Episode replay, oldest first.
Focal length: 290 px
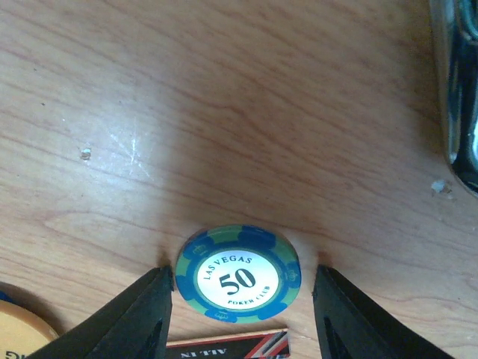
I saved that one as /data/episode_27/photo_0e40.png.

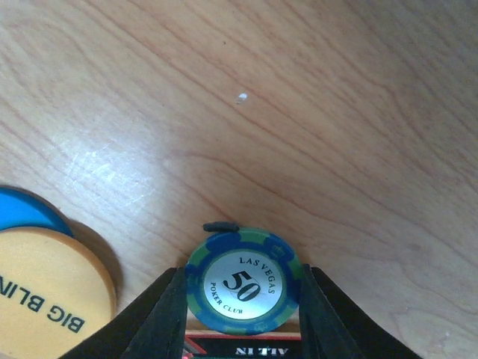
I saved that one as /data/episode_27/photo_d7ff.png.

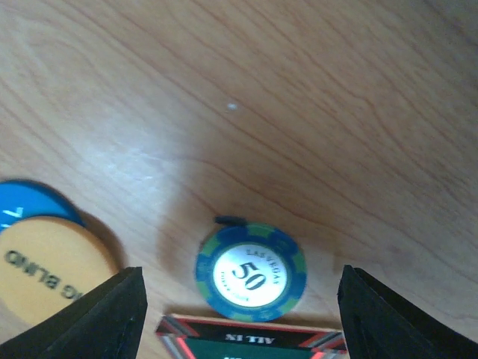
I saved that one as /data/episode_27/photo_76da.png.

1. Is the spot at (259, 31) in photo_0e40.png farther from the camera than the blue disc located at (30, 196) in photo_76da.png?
no
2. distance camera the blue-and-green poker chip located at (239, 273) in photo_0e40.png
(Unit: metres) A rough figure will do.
0.09 meters
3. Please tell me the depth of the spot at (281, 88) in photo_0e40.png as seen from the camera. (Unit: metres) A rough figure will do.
0.07 meters
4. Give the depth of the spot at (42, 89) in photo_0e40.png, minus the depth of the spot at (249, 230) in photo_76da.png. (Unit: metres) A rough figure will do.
-0.03 meters
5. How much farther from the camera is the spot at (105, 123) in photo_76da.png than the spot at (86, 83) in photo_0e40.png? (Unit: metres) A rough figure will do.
0.03 meters
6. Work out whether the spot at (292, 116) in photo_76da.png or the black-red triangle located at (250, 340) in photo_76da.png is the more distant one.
the black-red triangle located at (250, 340) in photo_76da.png
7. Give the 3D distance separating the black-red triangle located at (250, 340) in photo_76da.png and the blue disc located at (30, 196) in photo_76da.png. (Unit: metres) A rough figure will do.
0.10 meters
